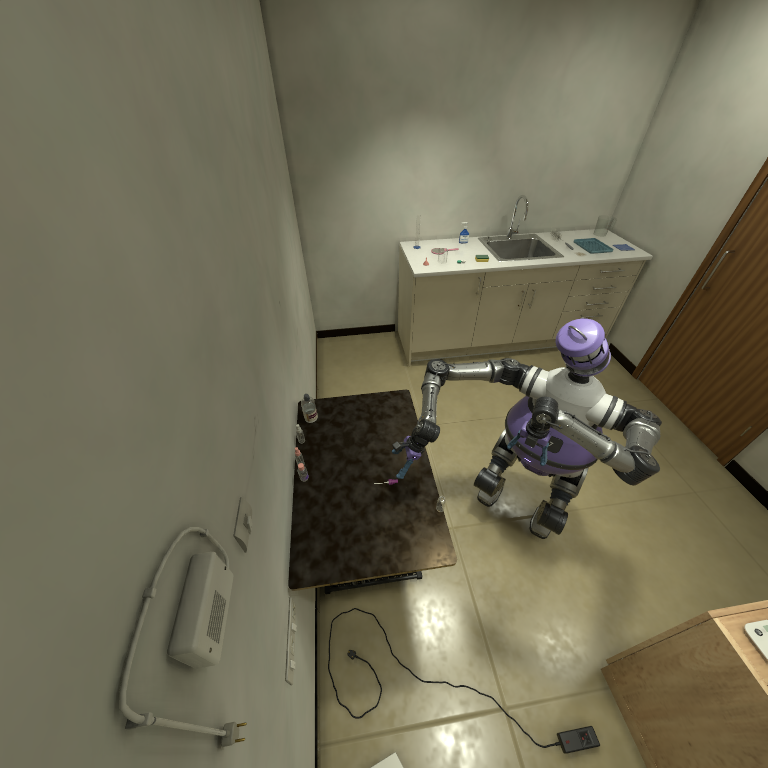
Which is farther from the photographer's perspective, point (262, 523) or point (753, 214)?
point (753, 214)

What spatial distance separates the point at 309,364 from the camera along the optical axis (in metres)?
2.589

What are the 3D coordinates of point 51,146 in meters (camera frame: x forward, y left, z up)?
(0.365, 0.347, 0.248)

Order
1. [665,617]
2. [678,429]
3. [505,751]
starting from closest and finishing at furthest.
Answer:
[505,751], [665,617], [678,429]

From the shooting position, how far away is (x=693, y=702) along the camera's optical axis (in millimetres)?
1134

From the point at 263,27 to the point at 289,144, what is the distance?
57.2 centimetres

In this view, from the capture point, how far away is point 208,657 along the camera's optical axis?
50.9 centimetres

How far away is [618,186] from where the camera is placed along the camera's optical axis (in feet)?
9.666

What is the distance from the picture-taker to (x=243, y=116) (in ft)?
4.166

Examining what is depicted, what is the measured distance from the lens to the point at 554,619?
173.8cm

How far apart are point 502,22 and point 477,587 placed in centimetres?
334.8

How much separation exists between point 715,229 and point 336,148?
8.528 feet

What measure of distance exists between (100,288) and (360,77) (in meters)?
2.619

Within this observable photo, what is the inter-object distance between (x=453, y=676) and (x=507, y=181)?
128.20 inches

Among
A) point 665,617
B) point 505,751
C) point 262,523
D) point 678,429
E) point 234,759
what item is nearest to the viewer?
point 234,759

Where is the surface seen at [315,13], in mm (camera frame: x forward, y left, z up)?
(2035, 399, 2158)

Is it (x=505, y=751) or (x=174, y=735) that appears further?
(x=505, y=751)

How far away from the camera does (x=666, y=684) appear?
123.4 centimetres

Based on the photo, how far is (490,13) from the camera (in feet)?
7.013

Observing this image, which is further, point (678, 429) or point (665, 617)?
point (678, 429)

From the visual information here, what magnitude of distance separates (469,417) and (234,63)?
2364 mm

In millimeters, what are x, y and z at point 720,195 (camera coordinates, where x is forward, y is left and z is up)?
(2232, -2150, 1204)

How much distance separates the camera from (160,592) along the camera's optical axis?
18.61 inches
